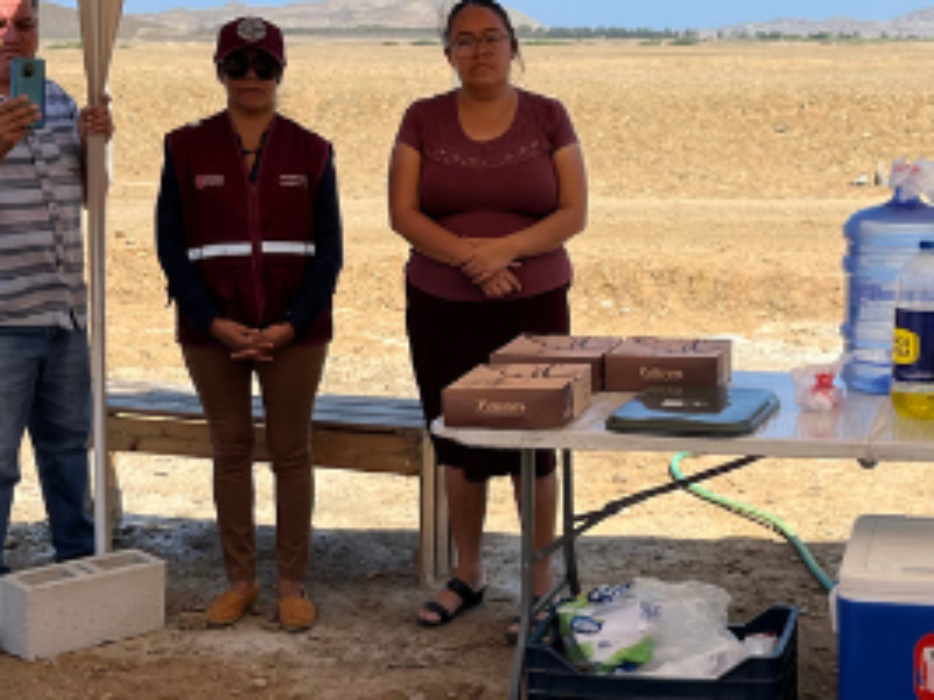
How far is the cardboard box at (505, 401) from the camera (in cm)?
429.3
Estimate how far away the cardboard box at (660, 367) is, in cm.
465.2
